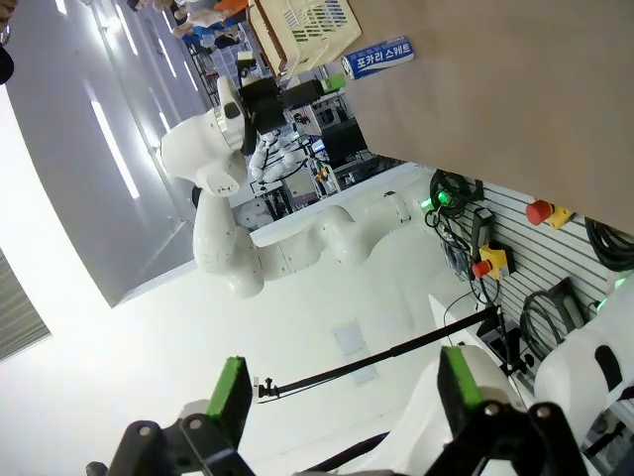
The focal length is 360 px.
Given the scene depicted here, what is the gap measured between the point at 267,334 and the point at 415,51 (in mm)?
1139

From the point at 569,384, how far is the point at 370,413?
1.308 m

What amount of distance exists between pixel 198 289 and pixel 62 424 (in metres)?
1.360

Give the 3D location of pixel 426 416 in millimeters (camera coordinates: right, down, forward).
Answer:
(134, 190, 367)

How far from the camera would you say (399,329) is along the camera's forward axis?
1388 mm

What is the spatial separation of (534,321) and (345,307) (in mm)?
728

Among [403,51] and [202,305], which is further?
[202,305]

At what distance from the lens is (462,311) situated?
120.8 cm

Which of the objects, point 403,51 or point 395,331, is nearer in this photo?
point 403,51

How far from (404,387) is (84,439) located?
71.08 inches

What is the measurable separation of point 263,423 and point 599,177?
61.49 inches

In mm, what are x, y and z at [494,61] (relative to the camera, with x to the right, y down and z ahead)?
(261, -262, 410)

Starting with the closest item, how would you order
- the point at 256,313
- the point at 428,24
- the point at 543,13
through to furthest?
the point at 543,13
the point at 428,24
the point at 256,313

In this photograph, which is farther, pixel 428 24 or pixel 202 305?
pixel 202 305

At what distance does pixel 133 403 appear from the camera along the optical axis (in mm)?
1527

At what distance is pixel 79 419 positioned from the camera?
158.0 cm

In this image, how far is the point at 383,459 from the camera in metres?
0.354

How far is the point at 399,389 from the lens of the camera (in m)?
1.466

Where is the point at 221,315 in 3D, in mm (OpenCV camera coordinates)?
(-348, 265, 1396)

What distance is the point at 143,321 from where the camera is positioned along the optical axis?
1.432m

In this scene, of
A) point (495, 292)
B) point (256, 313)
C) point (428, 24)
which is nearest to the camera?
point (428, 24)

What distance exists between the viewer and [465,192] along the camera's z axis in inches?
34.85

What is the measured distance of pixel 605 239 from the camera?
410 millimetres
